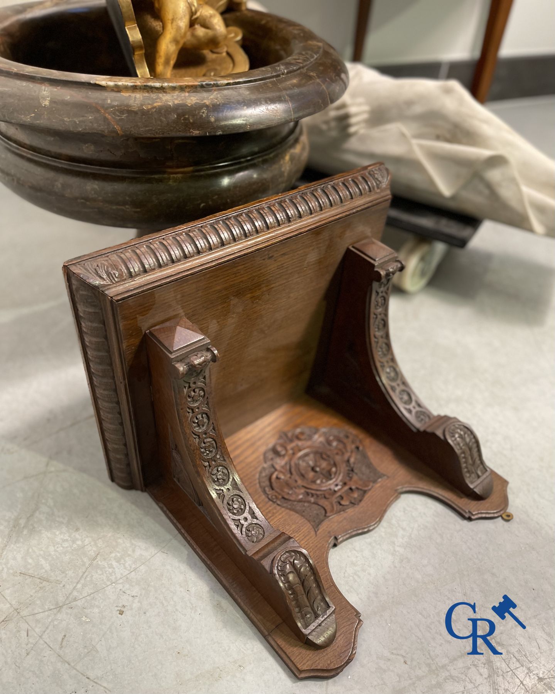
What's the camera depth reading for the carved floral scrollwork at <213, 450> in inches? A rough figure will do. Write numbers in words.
thirty-seven inches

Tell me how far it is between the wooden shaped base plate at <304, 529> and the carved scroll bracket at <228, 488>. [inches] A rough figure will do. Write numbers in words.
five inches

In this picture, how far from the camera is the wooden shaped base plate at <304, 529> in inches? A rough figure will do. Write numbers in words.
thirty-nine inches

